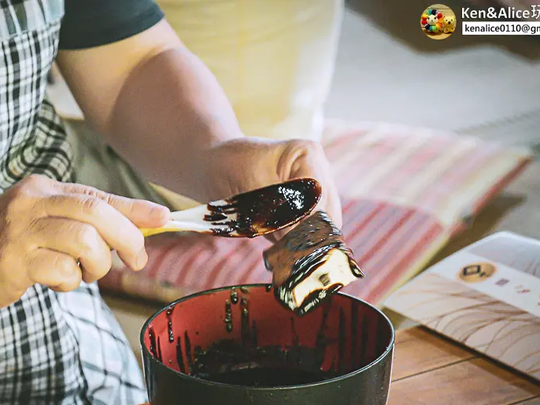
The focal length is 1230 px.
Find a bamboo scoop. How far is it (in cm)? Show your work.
Position in the image: (248, 211)
Edge pixels: (143, 234), (320, 195)
Size in pixels = sqrt((320 - 143)**2 + (234 - 195)**2) = 181 px
Physical size ~ 11.3 cm
Distance = focal length * physical size / size in pixels = 1230 * 11.3 / 181 = 76.8 cm
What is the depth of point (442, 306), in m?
0.849
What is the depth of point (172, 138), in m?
0.925
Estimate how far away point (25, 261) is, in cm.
71.0
